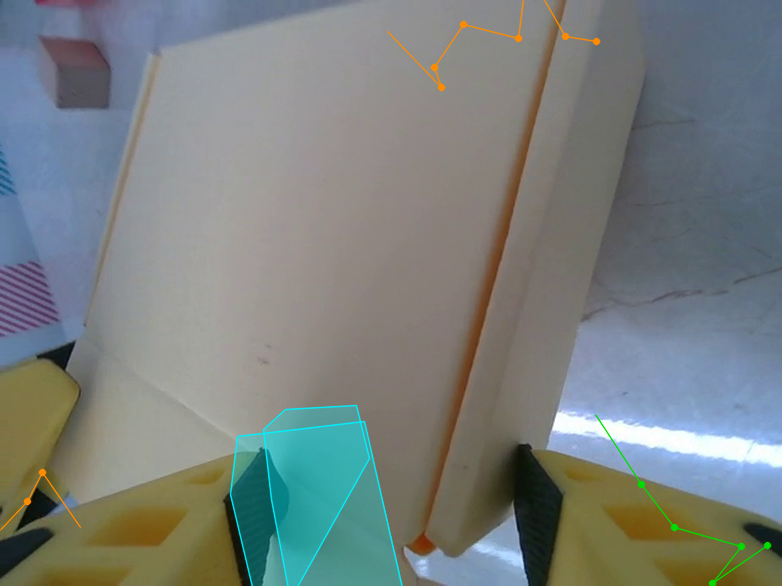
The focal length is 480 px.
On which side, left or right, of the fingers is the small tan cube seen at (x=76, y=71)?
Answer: Left for the small tan cube seen at (x=76, y=71).
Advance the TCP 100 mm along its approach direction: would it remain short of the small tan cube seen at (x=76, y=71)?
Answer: Yes
